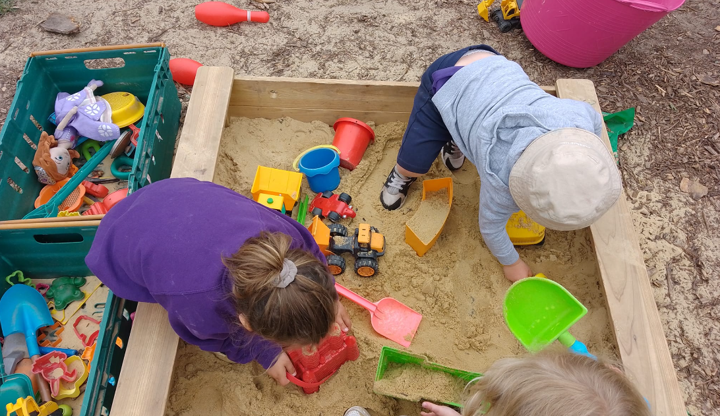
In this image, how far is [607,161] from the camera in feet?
3.62

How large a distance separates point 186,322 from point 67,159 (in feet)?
3.98

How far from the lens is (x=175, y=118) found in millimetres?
1990

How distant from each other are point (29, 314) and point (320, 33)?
6.08ft

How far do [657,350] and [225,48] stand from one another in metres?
2.31

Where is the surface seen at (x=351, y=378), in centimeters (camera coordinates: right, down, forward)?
(-3, 57, 146)

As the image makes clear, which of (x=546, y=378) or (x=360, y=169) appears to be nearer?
(x=546, y=378)

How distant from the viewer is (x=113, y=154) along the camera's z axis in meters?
1.83

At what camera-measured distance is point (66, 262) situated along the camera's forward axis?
160cm

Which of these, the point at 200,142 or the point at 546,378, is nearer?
the point at 546,378

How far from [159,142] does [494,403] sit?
1.57 m

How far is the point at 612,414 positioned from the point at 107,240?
1217mm

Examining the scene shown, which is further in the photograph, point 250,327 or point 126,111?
point 126,111

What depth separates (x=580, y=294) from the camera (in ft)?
5.12

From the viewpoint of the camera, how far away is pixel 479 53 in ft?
4.88

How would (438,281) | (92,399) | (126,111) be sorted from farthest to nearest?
(126,111) > (438,281) > (92,399)

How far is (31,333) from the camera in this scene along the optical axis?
1.49 m

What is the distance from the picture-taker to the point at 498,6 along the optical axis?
2.54 metres

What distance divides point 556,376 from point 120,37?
2.58m

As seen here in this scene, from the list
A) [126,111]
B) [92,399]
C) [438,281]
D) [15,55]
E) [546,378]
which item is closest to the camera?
[546,378]

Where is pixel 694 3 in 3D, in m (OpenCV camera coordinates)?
(1.96, -1.20, 2.55)

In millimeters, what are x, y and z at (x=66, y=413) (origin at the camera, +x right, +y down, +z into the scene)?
(-945, 664, 1404)

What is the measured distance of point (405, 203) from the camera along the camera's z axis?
180cm
